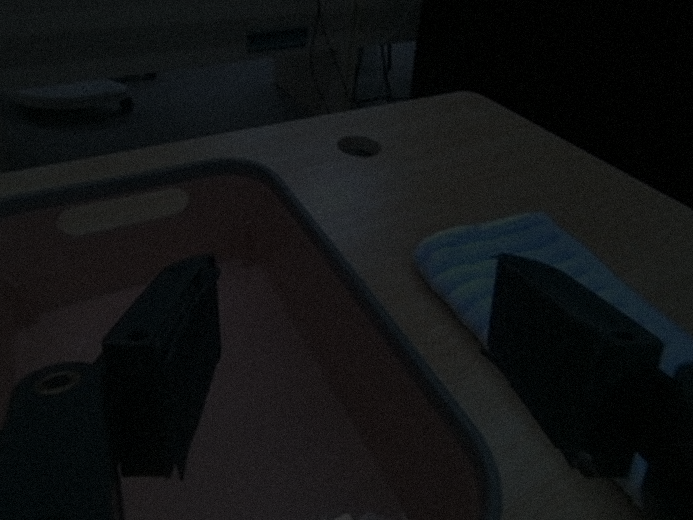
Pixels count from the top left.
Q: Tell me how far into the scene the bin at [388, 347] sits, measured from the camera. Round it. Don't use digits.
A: Nine inches
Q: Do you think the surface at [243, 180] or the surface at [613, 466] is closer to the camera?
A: The surface at [613, 466]
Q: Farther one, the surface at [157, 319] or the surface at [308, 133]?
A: The surface at [308, 133]
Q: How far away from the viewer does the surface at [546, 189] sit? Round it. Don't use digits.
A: Twenty inches
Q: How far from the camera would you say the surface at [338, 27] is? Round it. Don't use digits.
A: Sixty inches
